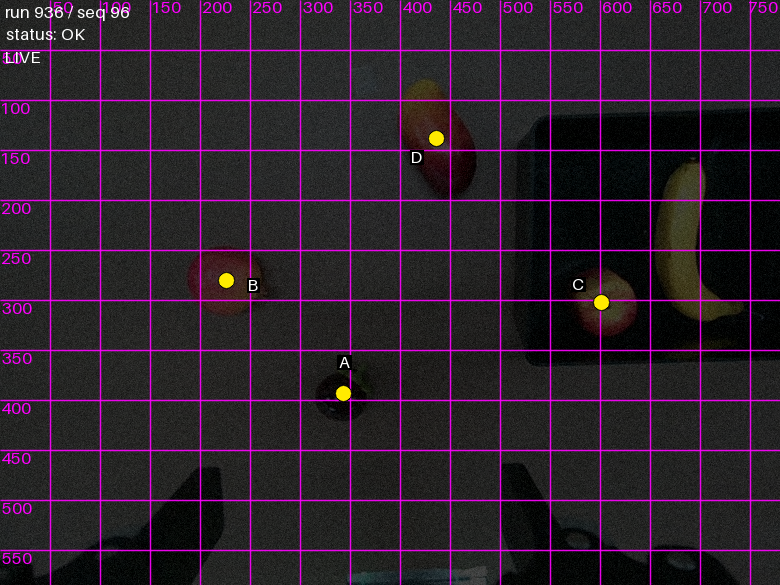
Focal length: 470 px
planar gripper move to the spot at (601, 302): 0.23 m to the right, then 0.03 m up
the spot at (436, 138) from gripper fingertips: 0.38 m
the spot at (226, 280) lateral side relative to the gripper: left
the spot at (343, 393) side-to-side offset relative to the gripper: 0.05 m to the left
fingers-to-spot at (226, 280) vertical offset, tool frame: 0.05 m up
